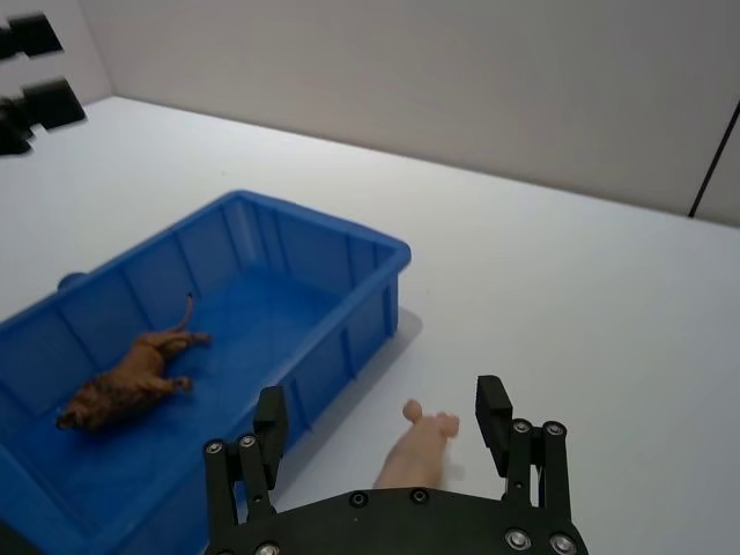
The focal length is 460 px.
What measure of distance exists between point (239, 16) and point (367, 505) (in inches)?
25.91

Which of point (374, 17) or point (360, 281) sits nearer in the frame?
point (360, 281)

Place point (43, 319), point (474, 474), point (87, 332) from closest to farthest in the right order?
point (474, 474) < point (43, 319) < point (87, 332)

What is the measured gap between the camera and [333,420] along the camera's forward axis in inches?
11.46

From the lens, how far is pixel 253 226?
394 millimetres

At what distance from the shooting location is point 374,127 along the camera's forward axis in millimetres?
590

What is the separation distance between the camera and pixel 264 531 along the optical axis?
10.4cm

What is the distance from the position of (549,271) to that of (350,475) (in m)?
0.241

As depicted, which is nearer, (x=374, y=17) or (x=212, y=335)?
(x=212, y=335)

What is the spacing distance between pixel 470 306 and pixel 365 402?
0.120 metres

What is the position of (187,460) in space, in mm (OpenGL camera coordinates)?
(-79, -80, -199)

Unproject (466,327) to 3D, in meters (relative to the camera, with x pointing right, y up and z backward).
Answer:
(0.075, -0.038, -0.346)

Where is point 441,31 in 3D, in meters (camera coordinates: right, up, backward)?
(0.077, 0.259, -0.475)

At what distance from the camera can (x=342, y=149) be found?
597 mm

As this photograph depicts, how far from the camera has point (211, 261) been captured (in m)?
0.379

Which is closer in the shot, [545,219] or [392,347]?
[392,347]

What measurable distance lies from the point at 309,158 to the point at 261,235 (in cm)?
22.5

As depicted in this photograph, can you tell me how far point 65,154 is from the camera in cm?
66.1

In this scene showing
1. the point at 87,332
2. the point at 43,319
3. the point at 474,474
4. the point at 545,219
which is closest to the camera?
the point at 474,474

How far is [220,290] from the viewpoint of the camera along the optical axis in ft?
1.280

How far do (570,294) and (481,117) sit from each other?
239mm

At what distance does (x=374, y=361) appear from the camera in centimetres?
32.7

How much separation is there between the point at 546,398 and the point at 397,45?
1.348 ft
